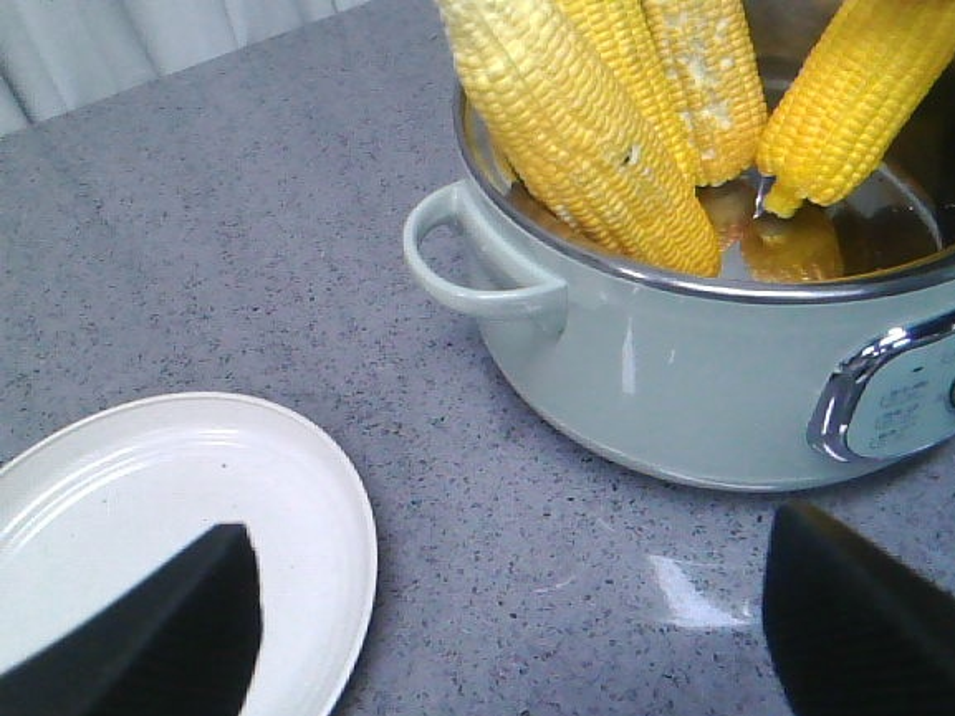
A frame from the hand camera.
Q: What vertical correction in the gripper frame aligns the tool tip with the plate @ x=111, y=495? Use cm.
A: 12.4cm down.
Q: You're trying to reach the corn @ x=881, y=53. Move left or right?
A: Right.
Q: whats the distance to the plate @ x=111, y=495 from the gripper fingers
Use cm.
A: 31.7cm.
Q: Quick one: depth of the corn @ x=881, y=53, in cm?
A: 33.3cm.
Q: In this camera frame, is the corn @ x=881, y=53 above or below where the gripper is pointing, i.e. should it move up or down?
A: Up.
